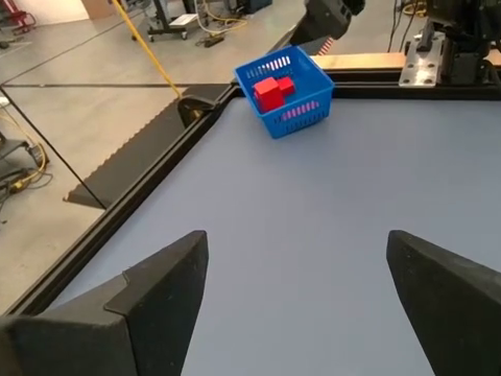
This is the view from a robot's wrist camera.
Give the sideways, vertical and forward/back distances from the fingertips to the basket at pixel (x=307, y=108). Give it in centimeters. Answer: The fingertips need to go 4.5 centimeters right, 0.3 centimeters up and 38.6 centimeters forward.
